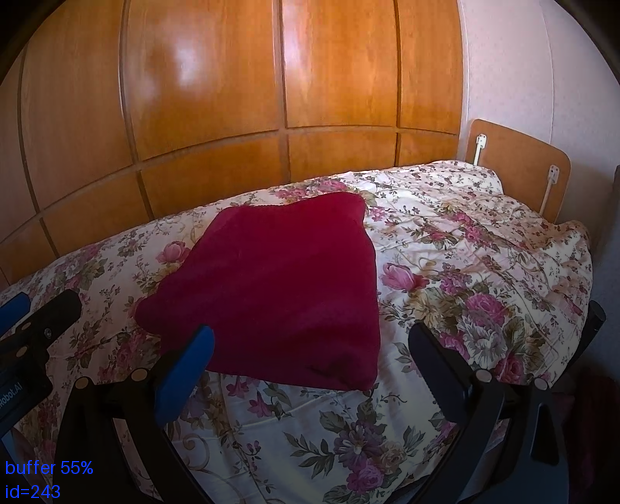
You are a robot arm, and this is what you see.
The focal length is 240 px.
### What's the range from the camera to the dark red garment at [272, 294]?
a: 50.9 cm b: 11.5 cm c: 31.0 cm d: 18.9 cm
d

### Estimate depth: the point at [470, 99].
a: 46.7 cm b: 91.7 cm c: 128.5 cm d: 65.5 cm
d

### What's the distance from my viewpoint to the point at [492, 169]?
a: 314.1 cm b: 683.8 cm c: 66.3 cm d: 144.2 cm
c

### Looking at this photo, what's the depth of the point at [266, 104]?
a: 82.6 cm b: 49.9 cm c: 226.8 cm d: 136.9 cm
b

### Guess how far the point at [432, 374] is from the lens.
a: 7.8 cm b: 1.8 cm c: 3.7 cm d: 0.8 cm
a

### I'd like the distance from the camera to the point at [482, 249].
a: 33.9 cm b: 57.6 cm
a

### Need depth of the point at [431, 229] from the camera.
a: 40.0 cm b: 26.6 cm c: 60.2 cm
a

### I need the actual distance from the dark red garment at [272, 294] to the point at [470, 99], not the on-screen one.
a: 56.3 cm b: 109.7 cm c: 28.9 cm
b

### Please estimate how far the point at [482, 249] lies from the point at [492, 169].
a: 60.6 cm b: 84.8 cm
a

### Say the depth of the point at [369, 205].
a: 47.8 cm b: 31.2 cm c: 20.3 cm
a

